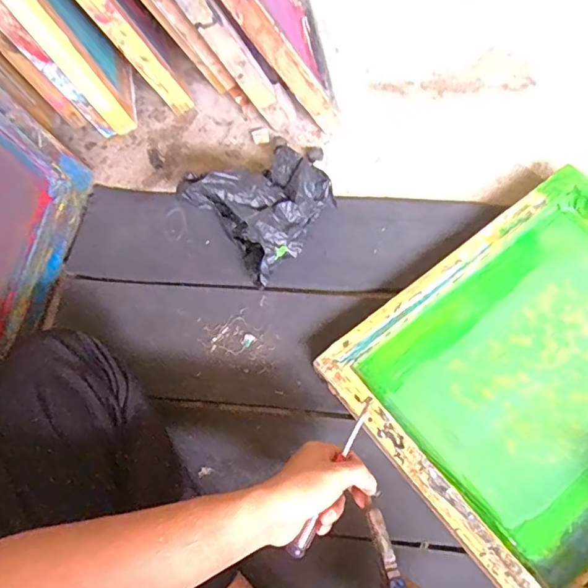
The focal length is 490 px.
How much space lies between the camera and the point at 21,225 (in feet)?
2.459

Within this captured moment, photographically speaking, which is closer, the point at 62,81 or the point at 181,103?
the point at 62,81

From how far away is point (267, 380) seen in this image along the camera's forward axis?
67.9 centimetres

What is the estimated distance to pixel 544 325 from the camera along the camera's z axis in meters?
0.684

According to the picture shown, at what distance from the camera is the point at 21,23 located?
0.673m

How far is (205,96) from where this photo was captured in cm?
91.2

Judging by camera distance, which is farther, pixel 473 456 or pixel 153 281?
pixel 153 281

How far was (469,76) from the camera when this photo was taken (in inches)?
35.87

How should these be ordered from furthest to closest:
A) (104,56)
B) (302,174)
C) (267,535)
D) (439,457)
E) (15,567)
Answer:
1. (104,56)
2. (302,174)
3. (439,457)
4. (267,535)
5. (15,567)

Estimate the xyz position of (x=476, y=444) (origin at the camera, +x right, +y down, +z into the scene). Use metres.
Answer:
(0.235, 0.194, 0.631)

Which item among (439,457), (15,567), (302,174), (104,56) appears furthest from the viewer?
(104,56)

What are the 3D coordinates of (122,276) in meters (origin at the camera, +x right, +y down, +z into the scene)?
(-0.260, -0.027, 0.743)

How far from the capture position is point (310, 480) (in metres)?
0.474

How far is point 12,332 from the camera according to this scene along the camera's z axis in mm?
680

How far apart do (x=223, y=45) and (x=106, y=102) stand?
0.250 metres

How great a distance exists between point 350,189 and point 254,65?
0.813ft

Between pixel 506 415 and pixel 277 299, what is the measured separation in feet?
1.147

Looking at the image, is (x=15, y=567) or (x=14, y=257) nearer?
(x=15, y=567)

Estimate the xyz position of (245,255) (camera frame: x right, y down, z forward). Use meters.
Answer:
(-0.073, -0.058, 0.739)

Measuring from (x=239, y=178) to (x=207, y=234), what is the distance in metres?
0.121

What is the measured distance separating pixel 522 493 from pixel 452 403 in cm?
13.0

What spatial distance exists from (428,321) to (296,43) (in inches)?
22.01

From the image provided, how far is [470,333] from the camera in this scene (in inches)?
27.03
